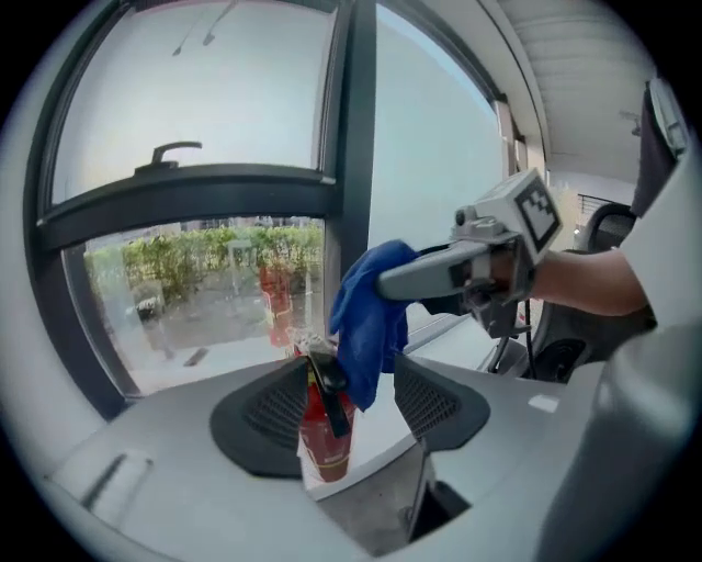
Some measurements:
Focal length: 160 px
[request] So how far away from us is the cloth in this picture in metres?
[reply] Approximately 0.138 m.
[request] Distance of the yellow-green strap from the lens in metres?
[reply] The camera can't see the yellow-green strap from here.
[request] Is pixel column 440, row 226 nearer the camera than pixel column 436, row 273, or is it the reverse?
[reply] The closer one is pixel column 436, row 273.
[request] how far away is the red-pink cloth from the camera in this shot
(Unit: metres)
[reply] I can't answer that: there isn't a red-pink cloth in the photo.
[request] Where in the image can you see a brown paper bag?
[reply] I don't see any brown paper bag in this image.
